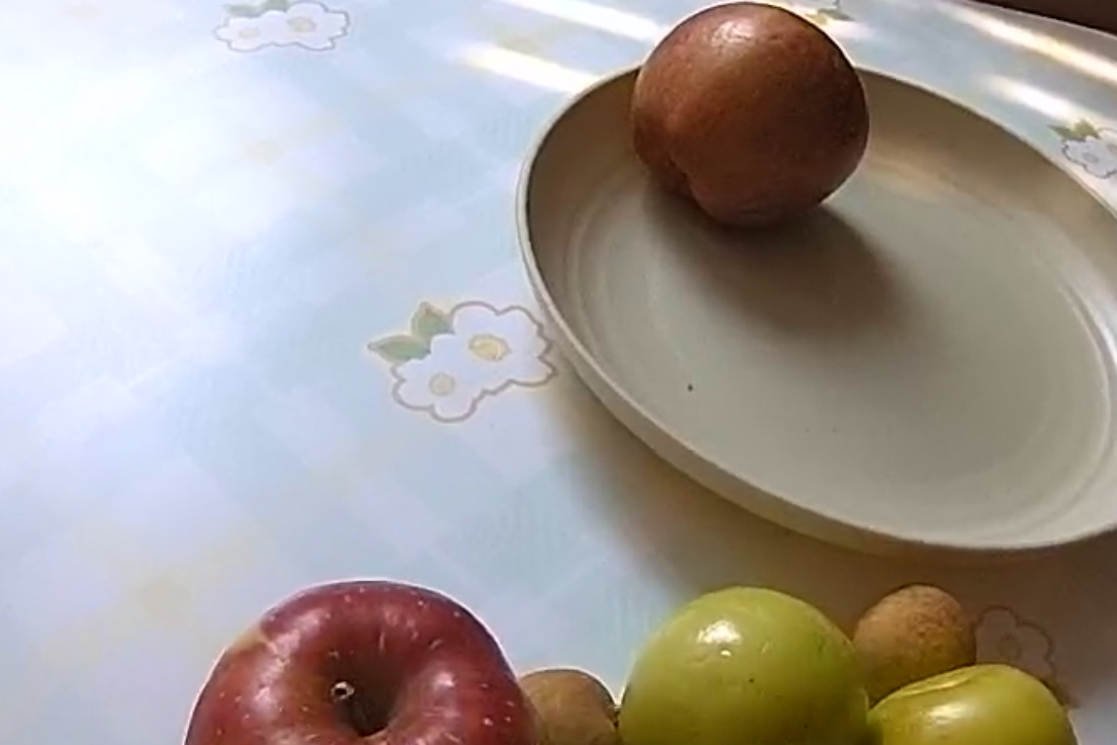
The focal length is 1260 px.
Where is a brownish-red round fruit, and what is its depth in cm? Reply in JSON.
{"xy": [749, 109], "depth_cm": 31.9}
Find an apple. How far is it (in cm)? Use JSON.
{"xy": [359, 722], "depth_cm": 18.5}
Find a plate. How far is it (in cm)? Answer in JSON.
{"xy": [953, 359], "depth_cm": 34.7}
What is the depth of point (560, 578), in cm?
27.4
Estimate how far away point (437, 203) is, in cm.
33.8
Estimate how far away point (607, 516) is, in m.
0.287
